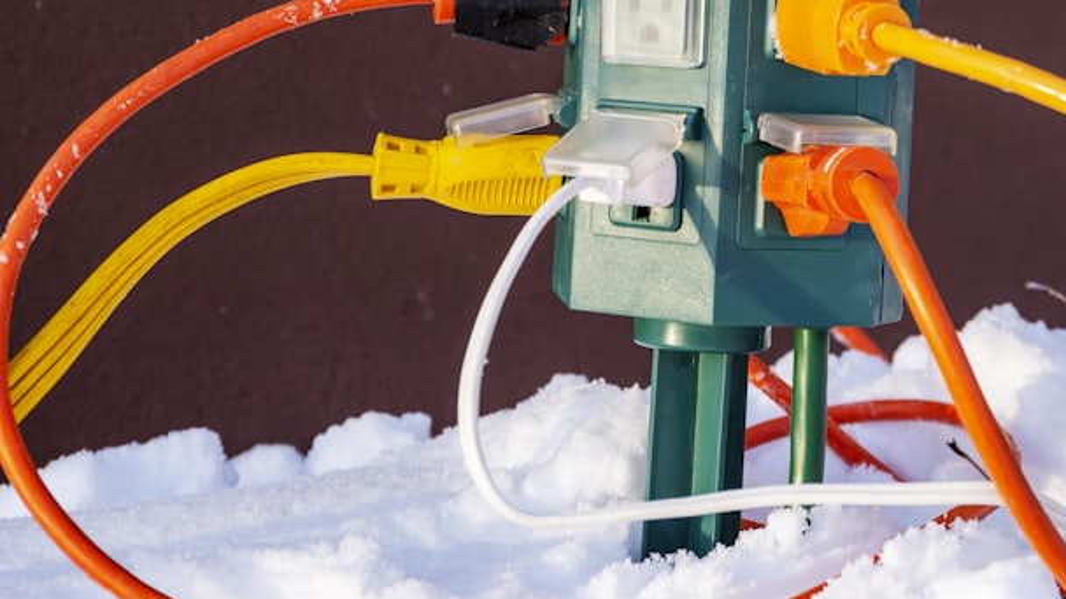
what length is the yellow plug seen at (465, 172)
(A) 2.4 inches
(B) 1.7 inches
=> A
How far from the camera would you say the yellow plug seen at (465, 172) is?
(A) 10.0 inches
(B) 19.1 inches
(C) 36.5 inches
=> C
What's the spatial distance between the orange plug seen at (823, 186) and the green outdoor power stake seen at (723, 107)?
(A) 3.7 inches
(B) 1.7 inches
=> B
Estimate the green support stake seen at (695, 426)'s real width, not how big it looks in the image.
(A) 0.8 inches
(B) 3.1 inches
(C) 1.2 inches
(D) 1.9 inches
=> C
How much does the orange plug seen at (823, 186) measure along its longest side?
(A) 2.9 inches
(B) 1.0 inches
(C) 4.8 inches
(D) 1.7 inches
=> D
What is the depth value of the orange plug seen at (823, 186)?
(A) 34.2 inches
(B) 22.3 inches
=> A
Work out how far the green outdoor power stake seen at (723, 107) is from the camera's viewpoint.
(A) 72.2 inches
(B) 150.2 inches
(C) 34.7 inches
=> C
